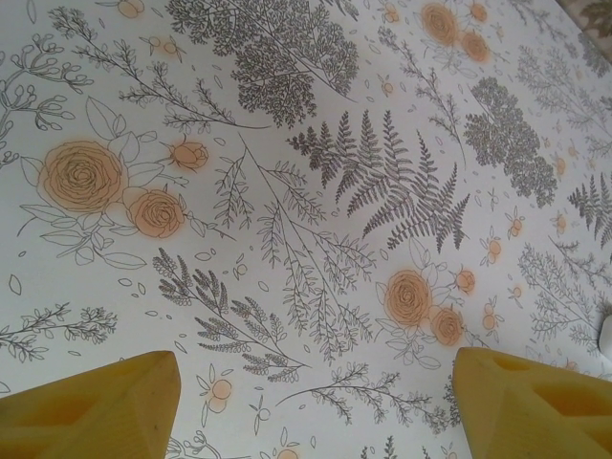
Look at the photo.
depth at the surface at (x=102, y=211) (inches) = 7.7
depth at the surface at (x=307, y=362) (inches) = 9.0
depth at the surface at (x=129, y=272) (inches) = 7.8
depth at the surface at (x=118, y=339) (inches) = 7.5
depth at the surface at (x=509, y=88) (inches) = 13.7
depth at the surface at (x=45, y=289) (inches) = 7.1
